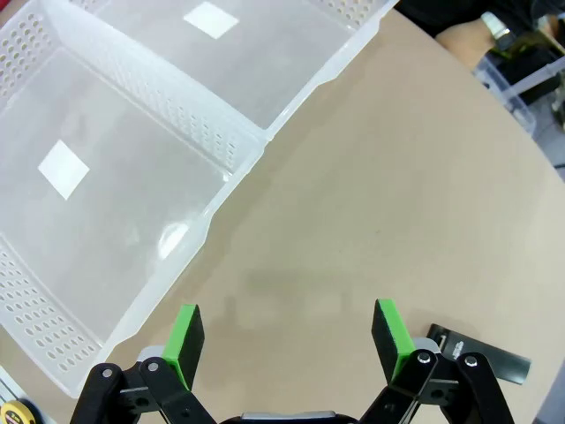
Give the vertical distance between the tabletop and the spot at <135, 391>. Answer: Roughly 0.166 metres
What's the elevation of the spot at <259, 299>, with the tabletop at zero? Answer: Roughly 0.000 metres
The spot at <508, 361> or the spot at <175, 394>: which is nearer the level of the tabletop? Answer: The spot at <508, 361>
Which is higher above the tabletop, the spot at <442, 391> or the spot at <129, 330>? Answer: The spot at <442, 391>
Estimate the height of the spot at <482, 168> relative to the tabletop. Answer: Roughly 0.000 metres
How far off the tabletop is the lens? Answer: Roughly 0.262 metres
